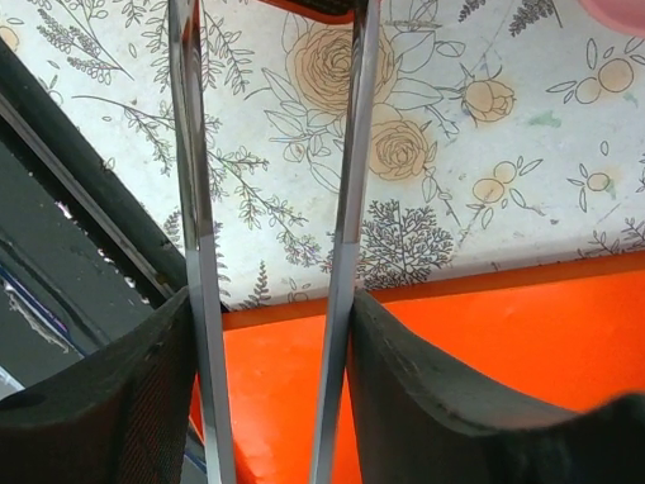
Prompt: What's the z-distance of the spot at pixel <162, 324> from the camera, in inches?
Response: 4.2 inches

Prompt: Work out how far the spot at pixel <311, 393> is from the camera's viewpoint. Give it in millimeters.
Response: 308 millimeters

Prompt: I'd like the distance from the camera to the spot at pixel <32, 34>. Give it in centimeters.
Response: 21.1 centimeters

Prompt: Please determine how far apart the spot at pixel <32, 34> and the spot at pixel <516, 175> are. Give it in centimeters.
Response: 20.6 centimeters

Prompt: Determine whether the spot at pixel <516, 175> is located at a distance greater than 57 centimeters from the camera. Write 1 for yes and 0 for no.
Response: 0

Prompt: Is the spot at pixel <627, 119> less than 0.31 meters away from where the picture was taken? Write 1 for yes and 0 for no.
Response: 1

